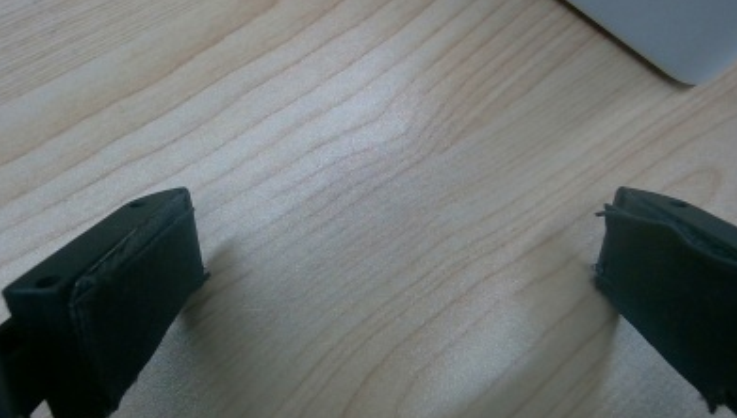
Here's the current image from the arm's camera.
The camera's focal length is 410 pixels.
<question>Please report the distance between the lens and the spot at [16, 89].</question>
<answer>Depth: 4.4in.</answer>
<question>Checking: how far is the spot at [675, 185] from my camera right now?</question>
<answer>About 4.0in from the camera.</answer>
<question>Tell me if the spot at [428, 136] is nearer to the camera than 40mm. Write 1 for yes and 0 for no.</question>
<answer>0</answer>
